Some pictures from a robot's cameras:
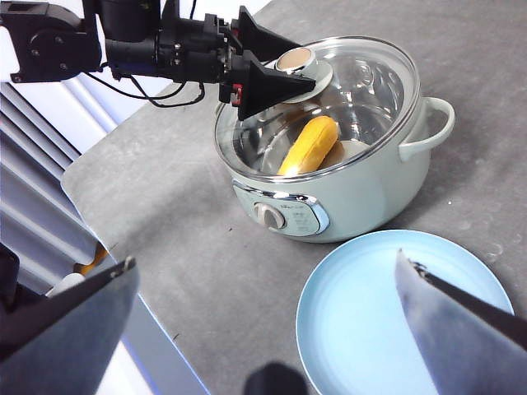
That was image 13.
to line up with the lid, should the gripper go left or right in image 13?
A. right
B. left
A
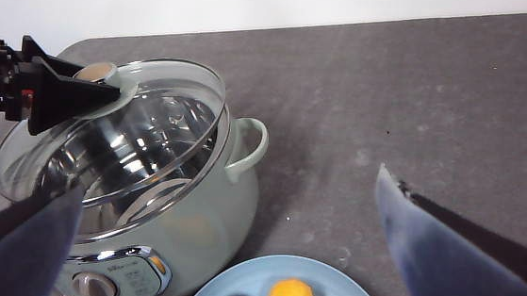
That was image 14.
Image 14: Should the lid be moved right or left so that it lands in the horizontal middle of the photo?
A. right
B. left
A
